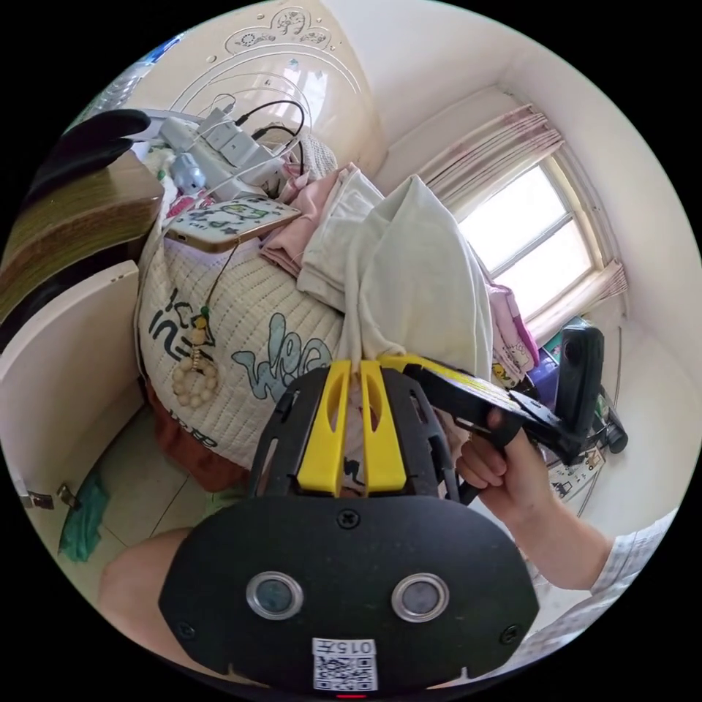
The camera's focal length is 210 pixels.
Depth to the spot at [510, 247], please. The camera is 67.3 inches from the spot at [510, 247].
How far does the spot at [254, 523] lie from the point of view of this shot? I'd say 1.6 inches.
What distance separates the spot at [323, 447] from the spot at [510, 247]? It's about 108.4 inches.
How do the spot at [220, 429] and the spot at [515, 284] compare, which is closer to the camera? The spot at [220, 429].
